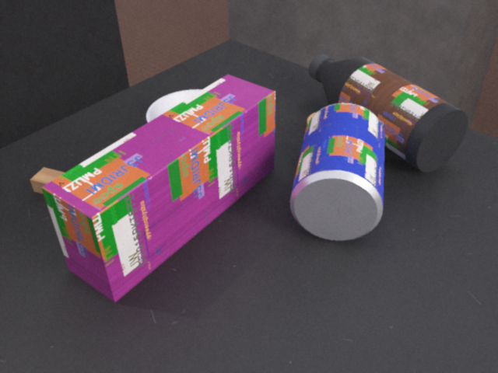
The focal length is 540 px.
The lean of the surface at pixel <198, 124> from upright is 90 deg.
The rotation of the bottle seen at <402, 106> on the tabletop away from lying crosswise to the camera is 57 deg.
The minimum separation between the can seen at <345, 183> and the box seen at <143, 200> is 3 cm.
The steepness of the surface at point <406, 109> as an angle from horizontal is 39 deg.
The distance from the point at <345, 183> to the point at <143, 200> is 15 cm.
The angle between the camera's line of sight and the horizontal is 39 deg.
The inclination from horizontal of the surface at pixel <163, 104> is 54 deg.
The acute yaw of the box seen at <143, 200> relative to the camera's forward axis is 38 deg.
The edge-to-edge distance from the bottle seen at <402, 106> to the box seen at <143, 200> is 10 cm.
